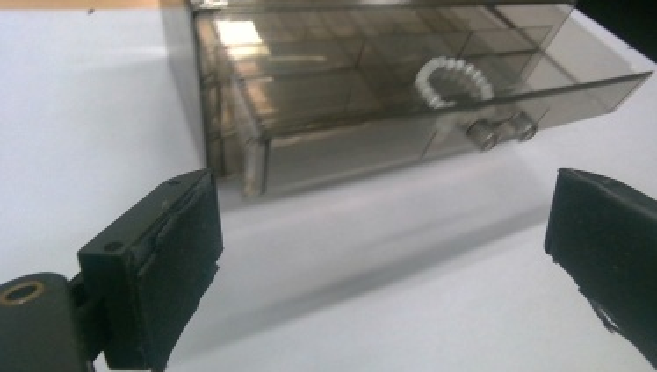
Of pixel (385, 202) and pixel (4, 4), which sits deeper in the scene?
My answer is pixel (4, 4).
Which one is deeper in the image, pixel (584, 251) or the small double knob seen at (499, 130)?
The farther one is the small double knob seen at (499, 130).
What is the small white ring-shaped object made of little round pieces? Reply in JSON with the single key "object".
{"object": "beaded bracelet"}
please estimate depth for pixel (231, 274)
0.194m, roughly.
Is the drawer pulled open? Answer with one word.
Yes
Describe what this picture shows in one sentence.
A gripper with two dark jaws faces a see-through, smoky-tinted box on a white surface, with its drawer open and a white beaded ring inside.
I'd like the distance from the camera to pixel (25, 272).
0.180m, roughly.
